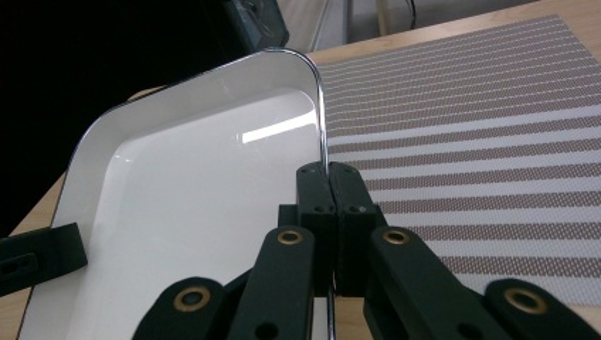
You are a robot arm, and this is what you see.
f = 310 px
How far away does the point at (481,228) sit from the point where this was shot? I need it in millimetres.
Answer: About 203 millimetres.
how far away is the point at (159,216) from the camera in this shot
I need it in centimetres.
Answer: About 17.7 centimetres.
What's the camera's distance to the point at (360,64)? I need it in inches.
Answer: About 15.1 inches.
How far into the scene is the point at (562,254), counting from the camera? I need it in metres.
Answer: About 0.178 metres.
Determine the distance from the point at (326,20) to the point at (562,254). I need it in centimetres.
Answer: About 185.7 centimetres.
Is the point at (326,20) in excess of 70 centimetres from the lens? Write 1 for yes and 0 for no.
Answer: 1
